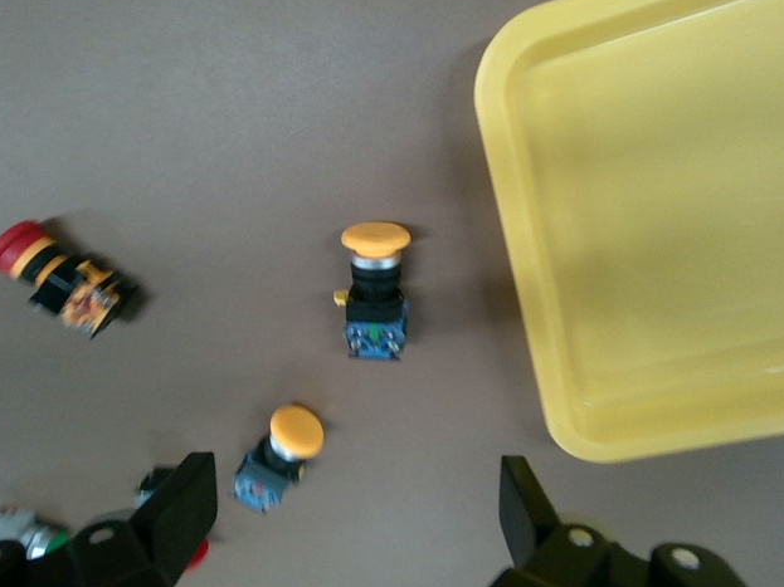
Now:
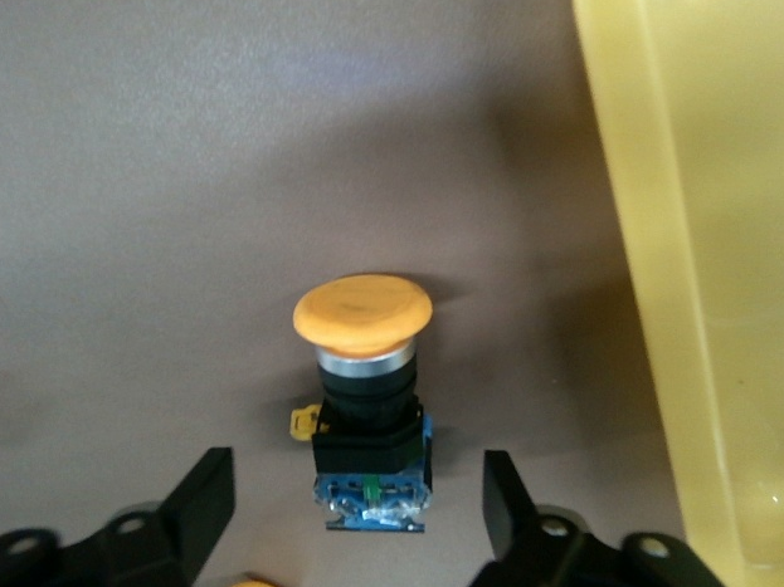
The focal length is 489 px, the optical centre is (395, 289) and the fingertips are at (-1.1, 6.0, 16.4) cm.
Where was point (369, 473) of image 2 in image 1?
[373, 323]
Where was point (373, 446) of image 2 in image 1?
[376, 308]
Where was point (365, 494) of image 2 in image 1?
[370, 336]
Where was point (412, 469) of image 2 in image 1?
[395, 323]
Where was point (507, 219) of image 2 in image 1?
[453, 197]
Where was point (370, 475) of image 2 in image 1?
[374, 324]
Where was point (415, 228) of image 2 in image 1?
[405, 198]
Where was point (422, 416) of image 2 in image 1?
[402, 299]
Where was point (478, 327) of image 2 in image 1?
[435, 254]
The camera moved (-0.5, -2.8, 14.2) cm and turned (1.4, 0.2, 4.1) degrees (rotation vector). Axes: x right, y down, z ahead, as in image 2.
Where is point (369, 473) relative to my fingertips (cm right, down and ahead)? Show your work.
Same point in image 1: (373, 323)
Lens distortion: small
With the camera's turn undone = (373, 323) rotated by (-1.4, -0.2, -4.1) degrees = (374, 337)
Shift in y = 337 - 473 = -136 px
Pixels from centre = 337 - 289 = 48 px
Depth = (focal length * move down - pixels from centre * move ahead) / shift = (489 * (-2.8) - 48 * 14.2) / (-136) = (-1369.2 - 681.6) / (-136) = -2050.8 / (-136) = 15.1 cm
Right of the camera = (x - centre x) * depth / focal length = (369 - 395) * 15.1 / 489 = -0.8 cm
Down from the camera = (y - centre y) * depth / focal length = (473 - 289) * 15.1 / 489 = 5.7 cm
Offset = (right, down, depth) - fingertips = (-0.8, 5.7, 15.1) - (-1.1, 6.0, 16.4) = (0.3, -0.3, -1.3) cm
Between the fingers? yes
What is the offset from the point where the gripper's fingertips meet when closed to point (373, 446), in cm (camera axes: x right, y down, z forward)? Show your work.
Same point in image 1: (376, 308)
Lens distortion: small
With the camera's turn undone = (376, 308) rotated by (-1.4, -0.2, -4.1) degrees = (376, 321)
Shift in y = 321 - 446 = -125 px
Pixels from centre = 321 - 289 = 32 px
Depth = (focal length * move down - pixels from centre * move ahead) / shift = (489 * (-2.8) - 32 * 14.2) / (-125) = (-1369.2 - 454.4) / (-125) = -1823.6 / (-125) = 14.6 cm
Right of the camera = (x - centre x) * depth / focal length = (373 - 395) * 14.6 / 489 = -0.7 cm
Down from the camera = (y - centre y) * depth / focal length = (446 - 289) * 14.6 / 489 = 4.7 cm
Offset = (right, down, depth) - fingertips = (-0.7, 4.7, 14.6) - (-1.1, 6.0, 16.4) = (0.4, -1.3, -1.8) cm
Between the fingers? maybe
